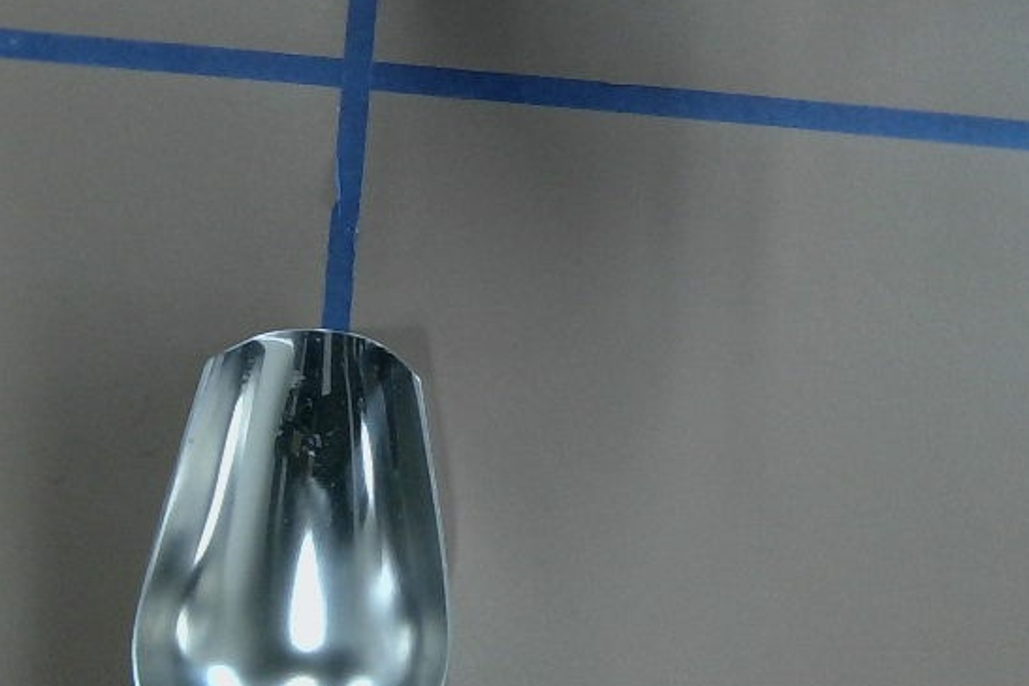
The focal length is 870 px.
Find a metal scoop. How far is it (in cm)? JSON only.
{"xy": [292, 632], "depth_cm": 27.4}
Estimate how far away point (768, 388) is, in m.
0.307
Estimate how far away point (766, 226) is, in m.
0.304
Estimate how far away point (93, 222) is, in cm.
30.1
